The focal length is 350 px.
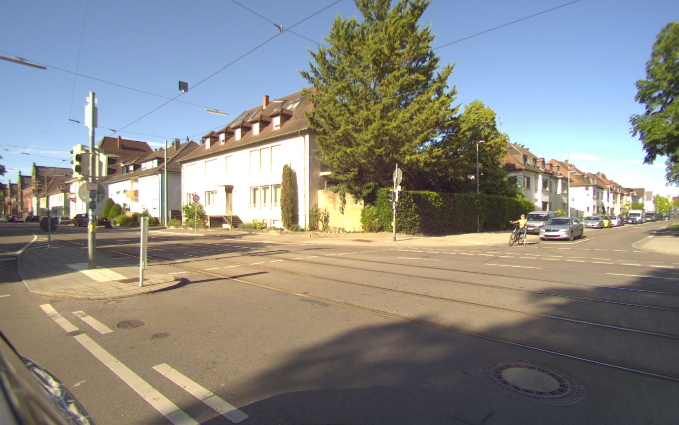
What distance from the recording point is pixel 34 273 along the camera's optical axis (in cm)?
911

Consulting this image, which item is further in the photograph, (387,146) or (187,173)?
(187,173)

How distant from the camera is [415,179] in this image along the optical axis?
943 inches

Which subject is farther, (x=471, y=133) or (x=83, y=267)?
(x=471, y=133)

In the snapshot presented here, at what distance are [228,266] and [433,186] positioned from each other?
66.1 ft

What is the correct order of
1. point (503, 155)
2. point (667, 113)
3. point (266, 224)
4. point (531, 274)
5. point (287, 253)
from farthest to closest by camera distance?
1. point (503, 155)
2. point (266, 224)
3. point (667, 113)
4. point (287, 253)
5. point (531, 274)

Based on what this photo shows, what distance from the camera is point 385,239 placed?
21.2m

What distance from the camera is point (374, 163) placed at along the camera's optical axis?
2083 cm

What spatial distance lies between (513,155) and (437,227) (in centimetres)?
3156

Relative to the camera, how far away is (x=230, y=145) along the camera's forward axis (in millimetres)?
34835

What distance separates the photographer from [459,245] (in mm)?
19349

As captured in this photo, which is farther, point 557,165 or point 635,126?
point 557,165

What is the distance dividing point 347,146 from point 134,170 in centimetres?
4502

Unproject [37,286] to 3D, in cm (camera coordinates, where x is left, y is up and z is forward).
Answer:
(622, -152, 739)

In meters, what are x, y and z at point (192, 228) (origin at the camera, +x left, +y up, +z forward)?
(13.92, -1.63, 34.76)

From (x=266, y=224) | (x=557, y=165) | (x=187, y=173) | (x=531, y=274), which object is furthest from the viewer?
(x=557, y=165)

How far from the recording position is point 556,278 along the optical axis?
26.4 feet

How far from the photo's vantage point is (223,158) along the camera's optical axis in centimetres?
3460

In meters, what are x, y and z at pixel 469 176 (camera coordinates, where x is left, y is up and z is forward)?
(-15.37, 3.85, 40.15)

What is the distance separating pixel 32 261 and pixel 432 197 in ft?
64.8

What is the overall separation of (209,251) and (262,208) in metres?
16.1

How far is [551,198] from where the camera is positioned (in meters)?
51.9

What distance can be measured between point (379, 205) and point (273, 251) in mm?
9443
